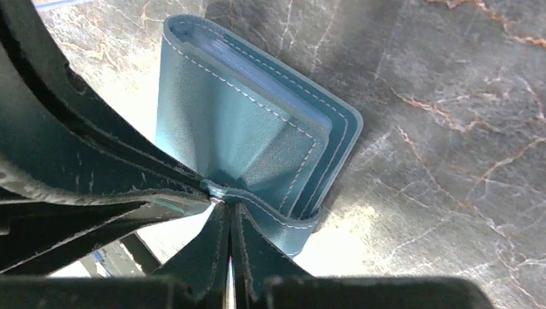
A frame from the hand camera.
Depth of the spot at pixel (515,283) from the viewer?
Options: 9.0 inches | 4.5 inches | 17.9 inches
4.5 inches
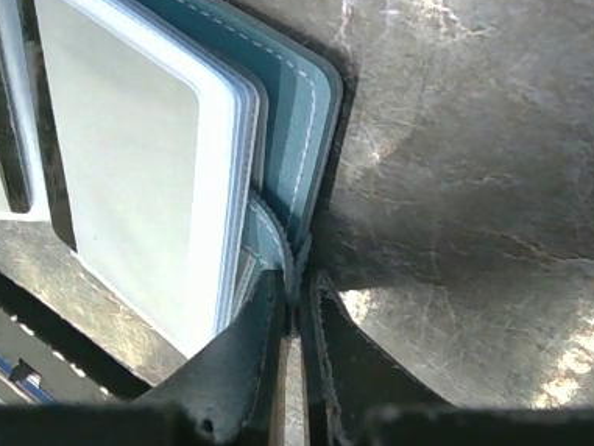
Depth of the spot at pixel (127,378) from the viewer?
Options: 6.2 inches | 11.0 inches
11.0 inches
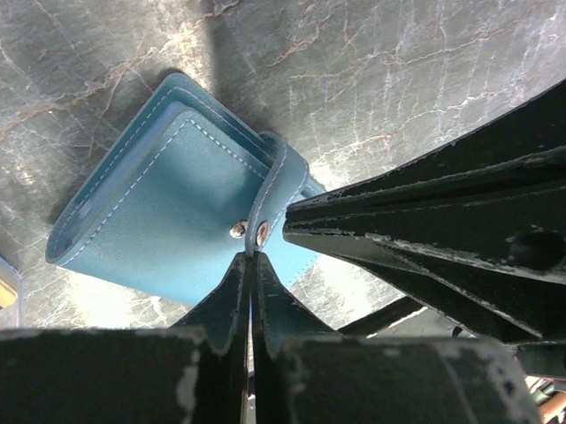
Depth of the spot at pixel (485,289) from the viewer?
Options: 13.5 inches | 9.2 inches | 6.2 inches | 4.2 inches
4.2 inches
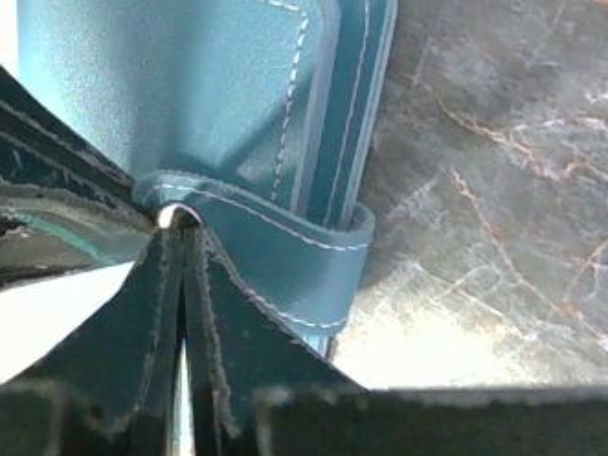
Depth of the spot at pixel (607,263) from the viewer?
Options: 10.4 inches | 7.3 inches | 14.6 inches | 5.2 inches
5.2 inches
